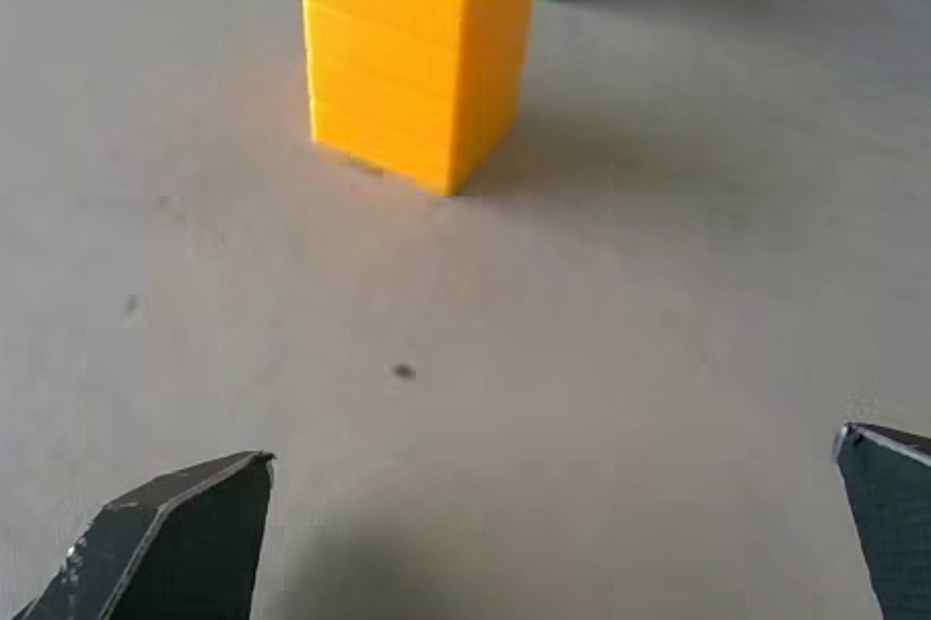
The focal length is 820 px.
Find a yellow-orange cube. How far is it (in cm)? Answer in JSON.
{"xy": [419, 54], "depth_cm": 14.0}
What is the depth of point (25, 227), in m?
0.143
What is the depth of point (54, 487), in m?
0.111
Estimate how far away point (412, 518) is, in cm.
11.4
